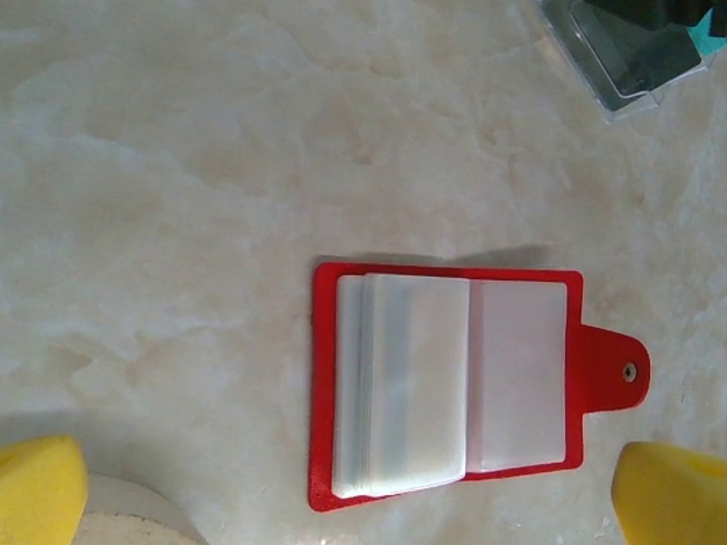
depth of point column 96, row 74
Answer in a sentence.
The camera's distance to point column 96, row 74 comes out to 18.1 centimetres.
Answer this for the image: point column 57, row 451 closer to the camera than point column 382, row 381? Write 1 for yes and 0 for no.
1
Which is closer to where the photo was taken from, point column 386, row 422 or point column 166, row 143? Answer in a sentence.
Checking point column 386, row 422 against point column 166, row 143, the one with less depth is point column 166, row 143.
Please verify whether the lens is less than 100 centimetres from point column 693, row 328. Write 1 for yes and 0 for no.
1
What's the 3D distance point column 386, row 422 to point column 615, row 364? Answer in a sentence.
Going straight from point column 386, row 422 to point column 615, row 364 covers 12.7 centimetres.
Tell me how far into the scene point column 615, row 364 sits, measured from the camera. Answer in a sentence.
Point column 615, row 364 appears at a camera distance of 27.2 centimetres.
